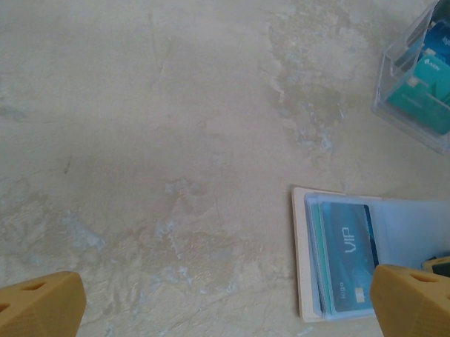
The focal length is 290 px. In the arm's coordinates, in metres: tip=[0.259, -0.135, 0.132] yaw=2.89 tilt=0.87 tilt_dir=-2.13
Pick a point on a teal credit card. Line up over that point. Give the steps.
Teal credit card: pixel (351, 247)
Going straight down, the gripper lands at: (165, 281)
Offset right in the picture ≈ 0.149 m
Offset up in the picture ≈ 0.028 m
Picture right, in the arm's axes = (cos(yaw), sin(yaw)) = (cos(2.89), sin(2.89)) = (-0.969, 0.249)
Picture up, in the arm's axes = (-sin(yaw), cos(yaw)) = (-0.249, -0.969)
Move = offset right × picture right + offset up × picture up = 0.149 × (-0.969, 0.249) + 0.028 × (-0.249, -0.969) = (-0.151, 0.010) m
Target = tip + move = (0.259, -0.135) + (-0.151, 0.010) = (0.108, -0.125) m
Length of the move = √((-0.151)² + 0.010²) = 0.151 m
Lined up before moving (within 0.02 m)? 0.151 ≥ 0.02, so no
